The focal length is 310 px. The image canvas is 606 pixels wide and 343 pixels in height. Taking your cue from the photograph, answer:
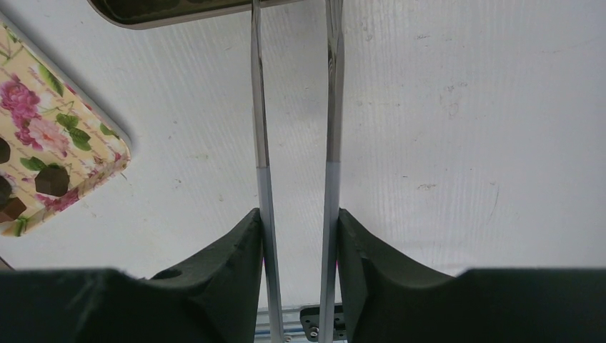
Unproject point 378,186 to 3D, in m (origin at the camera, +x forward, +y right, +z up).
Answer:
(0.291, 0.071, -0.012)

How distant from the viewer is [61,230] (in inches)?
13.57

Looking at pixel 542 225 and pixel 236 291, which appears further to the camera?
pixel 542 225

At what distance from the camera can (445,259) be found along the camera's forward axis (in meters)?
0.34

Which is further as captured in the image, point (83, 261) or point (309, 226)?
point (83, 261)

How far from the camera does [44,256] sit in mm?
371

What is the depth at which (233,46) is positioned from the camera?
0.23 metres

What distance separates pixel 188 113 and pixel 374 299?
0.773ft

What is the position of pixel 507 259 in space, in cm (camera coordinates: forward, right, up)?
(33.9, 22.6, -9.5)

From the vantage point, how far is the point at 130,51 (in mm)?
231

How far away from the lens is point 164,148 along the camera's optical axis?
278 mm

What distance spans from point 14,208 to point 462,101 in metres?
0.43

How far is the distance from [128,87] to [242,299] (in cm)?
22.8

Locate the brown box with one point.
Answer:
(179,7)

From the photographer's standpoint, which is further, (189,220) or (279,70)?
(189,220)

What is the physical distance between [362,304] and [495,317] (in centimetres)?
4.9

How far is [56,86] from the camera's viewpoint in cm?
24.6

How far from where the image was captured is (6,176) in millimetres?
299
